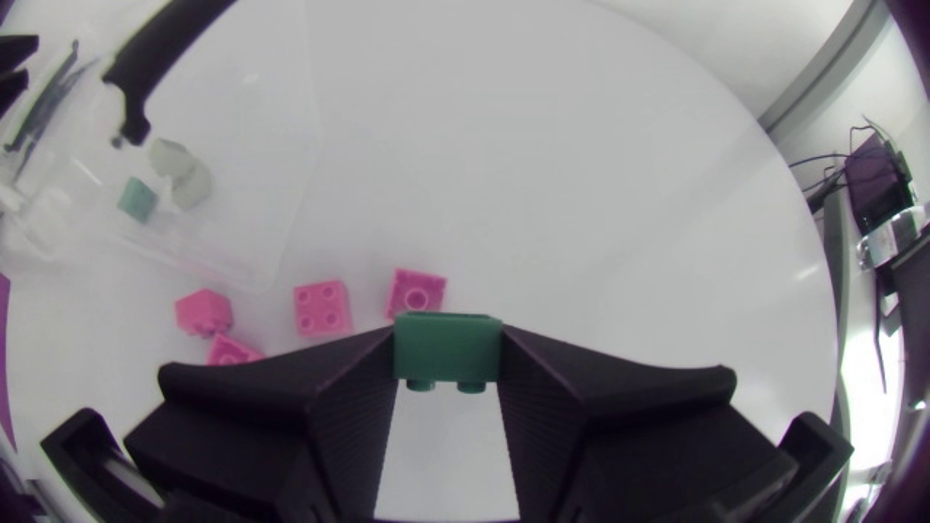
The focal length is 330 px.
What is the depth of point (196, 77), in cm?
28.0
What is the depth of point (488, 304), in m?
0.21
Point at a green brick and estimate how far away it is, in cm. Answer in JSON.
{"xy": [446, 353], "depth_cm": 8.8}
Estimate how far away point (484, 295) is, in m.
0.21
